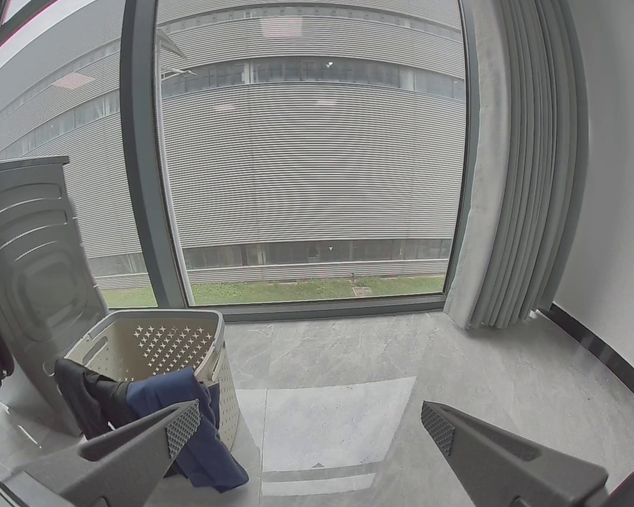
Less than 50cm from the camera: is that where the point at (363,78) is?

no

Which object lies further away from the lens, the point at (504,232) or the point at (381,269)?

the point at (381,269)

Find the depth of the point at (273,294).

approximately 117.5cm

